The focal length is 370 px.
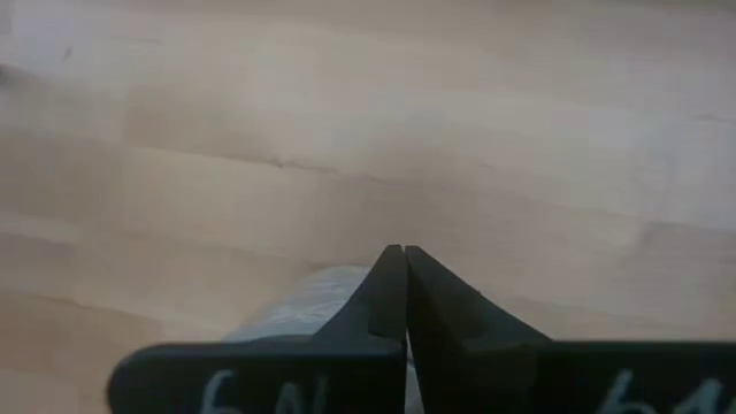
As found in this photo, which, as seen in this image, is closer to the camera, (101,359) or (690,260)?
(690,260)

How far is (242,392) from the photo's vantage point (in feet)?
0.112

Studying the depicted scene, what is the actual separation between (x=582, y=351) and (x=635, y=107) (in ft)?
0.543

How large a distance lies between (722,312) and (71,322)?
1.072ft

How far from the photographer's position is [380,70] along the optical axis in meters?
0.173

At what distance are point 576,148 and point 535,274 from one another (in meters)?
0.059

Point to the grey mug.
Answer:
[301,313]

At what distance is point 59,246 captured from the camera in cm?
20.3

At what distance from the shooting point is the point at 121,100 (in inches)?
7.49

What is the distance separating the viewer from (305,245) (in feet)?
0.611

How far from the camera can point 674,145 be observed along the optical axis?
158mm

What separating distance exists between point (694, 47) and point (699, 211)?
0.068m

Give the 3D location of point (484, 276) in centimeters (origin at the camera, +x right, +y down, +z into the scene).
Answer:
(5.6, 3.2, 17.5)

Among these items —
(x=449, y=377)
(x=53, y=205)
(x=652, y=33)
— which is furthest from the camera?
(x=53, y=205)

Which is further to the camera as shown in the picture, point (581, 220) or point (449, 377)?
point (581, 220)

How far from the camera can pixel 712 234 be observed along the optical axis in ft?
0.524

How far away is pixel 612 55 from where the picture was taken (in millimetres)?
157

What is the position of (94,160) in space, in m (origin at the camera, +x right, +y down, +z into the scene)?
(-0.143, -0.025, 0.195)
